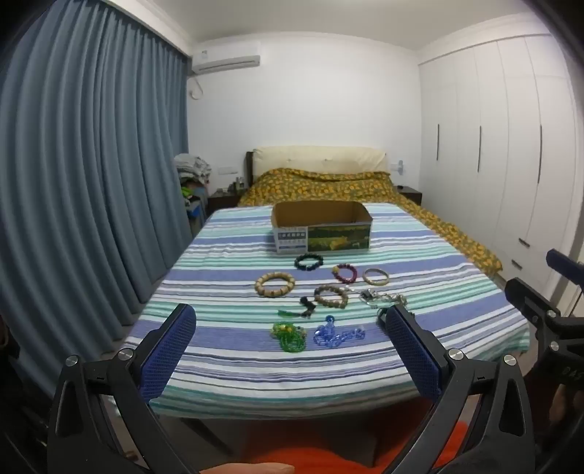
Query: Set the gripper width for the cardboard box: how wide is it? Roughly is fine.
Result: 273 millimeters
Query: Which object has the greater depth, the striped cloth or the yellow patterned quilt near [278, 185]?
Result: The yellow patterned quilt
